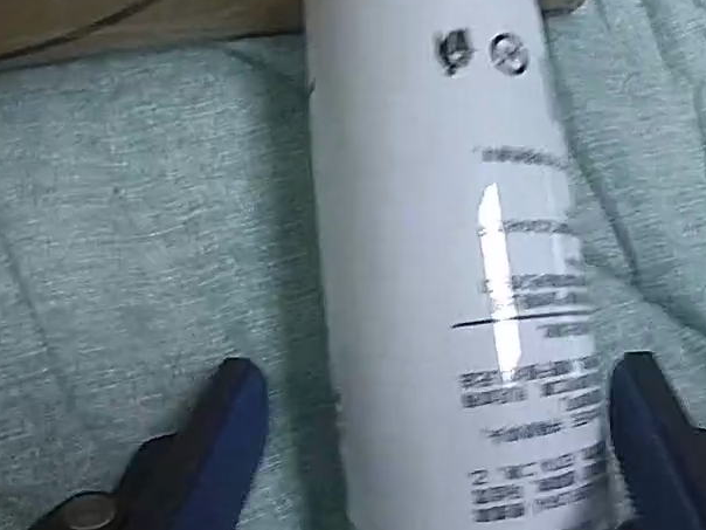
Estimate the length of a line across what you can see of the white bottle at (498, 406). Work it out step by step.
Actual size ≈ 4.3 cm
Edge pixels: (338, 427), (607, 393)
Size in pixels = sqrt((607 - 338)^2 + (427 - 393)^2) = 271 px
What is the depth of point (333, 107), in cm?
11.8
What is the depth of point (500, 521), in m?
0.096
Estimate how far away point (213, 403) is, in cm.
10.0
